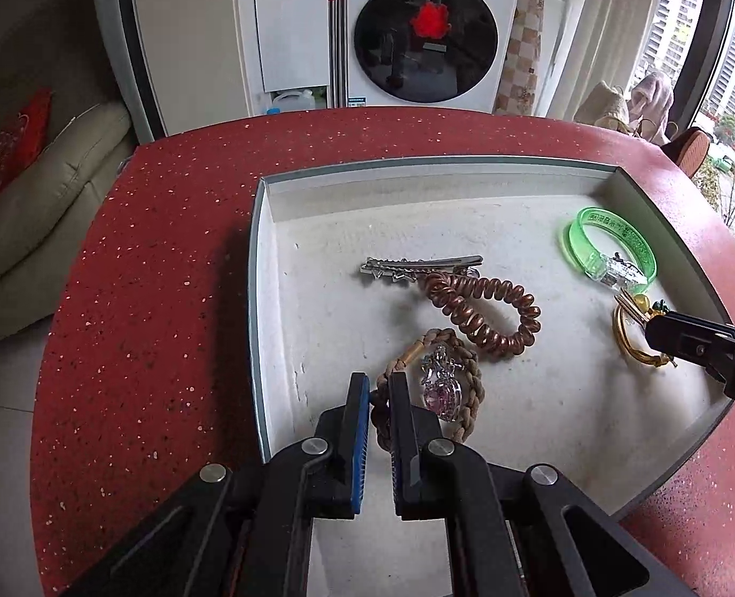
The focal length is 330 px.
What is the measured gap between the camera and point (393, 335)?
0.16 m

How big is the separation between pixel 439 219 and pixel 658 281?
18.1 cm

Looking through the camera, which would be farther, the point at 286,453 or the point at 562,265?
the point at 562,265

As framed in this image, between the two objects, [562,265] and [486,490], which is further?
[562,265]

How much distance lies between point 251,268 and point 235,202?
4.17 inches

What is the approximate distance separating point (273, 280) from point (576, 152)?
33.4cm

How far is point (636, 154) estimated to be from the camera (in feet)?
1.01

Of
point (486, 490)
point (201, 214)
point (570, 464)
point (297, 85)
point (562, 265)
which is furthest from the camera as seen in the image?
point (297, 85)

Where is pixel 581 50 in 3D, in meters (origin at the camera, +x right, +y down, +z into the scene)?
(0.735, -0.871, 0.716)

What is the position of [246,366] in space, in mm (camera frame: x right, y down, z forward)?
(-59, 33, 150)

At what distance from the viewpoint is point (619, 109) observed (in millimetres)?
543

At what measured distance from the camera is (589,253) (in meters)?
0.17

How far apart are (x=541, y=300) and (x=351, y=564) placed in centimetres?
16.4

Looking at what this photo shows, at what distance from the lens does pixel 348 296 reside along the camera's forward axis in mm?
170

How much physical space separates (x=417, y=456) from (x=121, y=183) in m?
0.34

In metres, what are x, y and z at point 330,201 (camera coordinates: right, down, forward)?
(-0.023, -0.060, 0.196)

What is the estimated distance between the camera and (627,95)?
0.55 meters

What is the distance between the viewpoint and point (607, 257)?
167mm

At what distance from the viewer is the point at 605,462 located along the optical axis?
0.12 meters

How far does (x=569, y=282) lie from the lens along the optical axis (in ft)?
0.58

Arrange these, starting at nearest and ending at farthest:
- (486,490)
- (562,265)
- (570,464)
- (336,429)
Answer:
(486,490) < (336,429) < (570,464) < (562,265)

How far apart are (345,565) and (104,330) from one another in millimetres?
188

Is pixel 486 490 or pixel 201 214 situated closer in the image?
pixel 486 490
